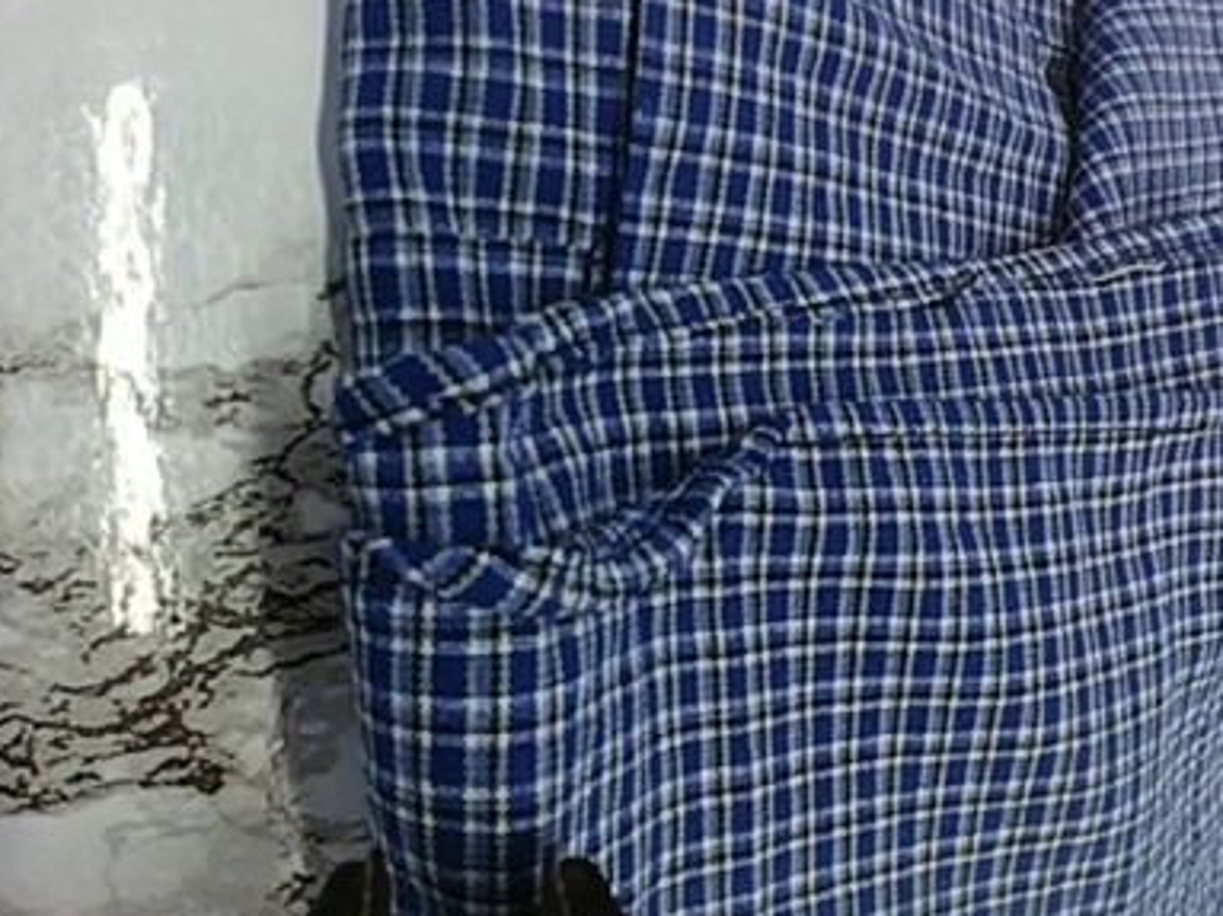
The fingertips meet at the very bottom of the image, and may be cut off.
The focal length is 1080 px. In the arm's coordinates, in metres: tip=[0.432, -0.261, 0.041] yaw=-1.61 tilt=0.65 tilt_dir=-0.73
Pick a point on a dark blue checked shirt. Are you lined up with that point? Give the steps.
Dark blue checked shirt: at (866, 429)
Where the gripper would land if lowered straight down: (436, 879)
Gap right in the picture ≈ 0.066 m
Gap up in the picture ≈ 0.044 m
Picture right, in the arm's axes = (cos(yaw), sin(yaw)) = (cos(-1.61), sin(-1.61)) = (-0.039, -0.999)
Picture up, in the arm's axes = (-sin(yaw), cos(yaw)) = (0.999, -0.039)
Move = gap right × picture right + gap up × picture up = 0.066 × (-0.039, -0.999) + 0.044 × (0.999, -0.039) = (0.041, -0.068) m
Goal = tip + move = (0.432, -0.261) + (0.041, -0.068) = (0.473, -0.329) m
Distance to move = √(0.041² + (-0.068)²) = 0.079 m
Lined up (within 0.02 m)? 0.079 ≥ 0.02, so no
